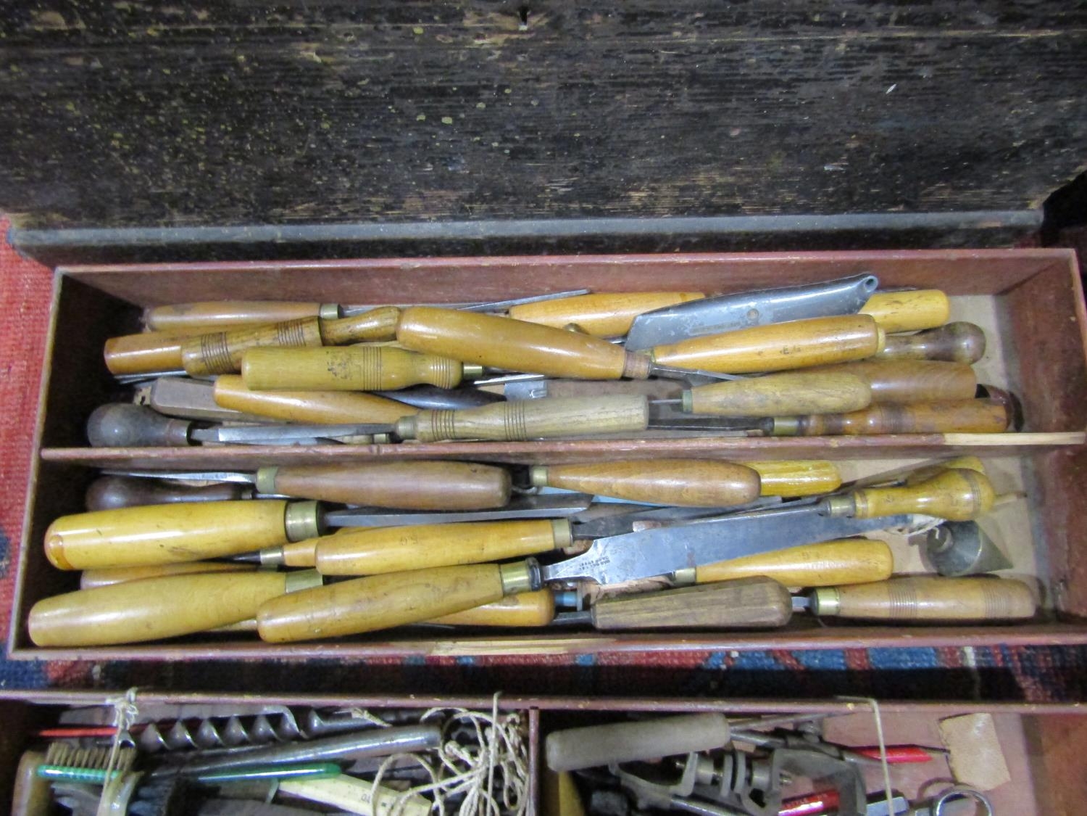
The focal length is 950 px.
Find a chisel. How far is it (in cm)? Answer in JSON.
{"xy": [615, 557], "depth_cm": 46.2}
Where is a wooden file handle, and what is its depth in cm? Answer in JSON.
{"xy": [152, 608], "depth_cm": 45.0}
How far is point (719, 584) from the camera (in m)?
0.46
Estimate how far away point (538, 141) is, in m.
0.44
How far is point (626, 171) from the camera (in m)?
0.46
